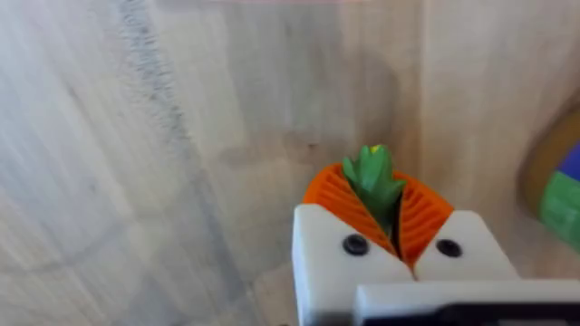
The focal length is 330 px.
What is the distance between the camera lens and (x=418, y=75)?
202mm

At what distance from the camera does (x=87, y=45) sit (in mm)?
146

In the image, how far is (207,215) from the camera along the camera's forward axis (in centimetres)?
20.1

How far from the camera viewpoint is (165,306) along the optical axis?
0.22 metres

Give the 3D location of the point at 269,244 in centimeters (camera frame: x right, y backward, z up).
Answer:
(-1.2, -22.5, -5.3)

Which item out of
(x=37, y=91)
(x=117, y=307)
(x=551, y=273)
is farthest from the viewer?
(x=551, y=273)

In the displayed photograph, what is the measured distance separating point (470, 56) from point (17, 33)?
238 mm

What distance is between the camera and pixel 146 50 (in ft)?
0.50

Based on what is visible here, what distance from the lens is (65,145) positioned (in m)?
0.16

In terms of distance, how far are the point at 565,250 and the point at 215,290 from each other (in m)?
0.37

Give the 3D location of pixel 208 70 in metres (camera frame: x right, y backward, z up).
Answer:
(-0.039, -0.165, 0.048)

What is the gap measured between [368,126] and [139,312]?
192 millimetres

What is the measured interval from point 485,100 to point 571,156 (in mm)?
75

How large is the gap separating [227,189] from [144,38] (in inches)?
3.58

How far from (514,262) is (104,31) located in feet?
1.29

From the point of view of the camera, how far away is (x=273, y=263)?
0.768 ft

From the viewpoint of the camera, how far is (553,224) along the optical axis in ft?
0.84

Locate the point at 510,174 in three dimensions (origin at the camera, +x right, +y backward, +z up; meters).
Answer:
(0.182, -0.269, -0.007)

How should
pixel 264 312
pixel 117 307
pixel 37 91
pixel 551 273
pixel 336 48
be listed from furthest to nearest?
pixel 551 273 > pixel 264 312 > pixel 117 307 > pixel 336 48 > pixel 37 91

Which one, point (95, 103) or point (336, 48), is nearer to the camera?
point (95, 103)

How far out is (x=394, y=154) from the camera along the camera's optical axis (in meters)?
0.22

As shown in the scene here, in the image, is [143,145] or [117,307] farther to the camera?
[117,307]

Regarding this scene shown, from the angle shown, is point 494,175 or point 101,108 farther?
point 494,175
